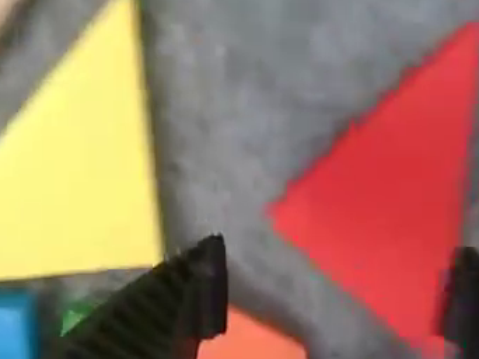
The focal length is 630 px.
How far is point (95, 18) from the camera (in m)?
0.15
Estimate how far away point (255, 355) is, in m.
0.17
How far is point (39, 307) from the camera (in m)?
0.17
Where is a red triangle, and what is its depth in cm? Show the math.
Location: (374, 213)
Edges: (309, 170), (465, 193)
Apparent size = √((465 - 309)² + (193 - 170)²) = 158 px
Real size ≈ 4.1 cm
Distance = focal length · real size / apparent size = 630 · 4.1 / 158 = 16.3 cm
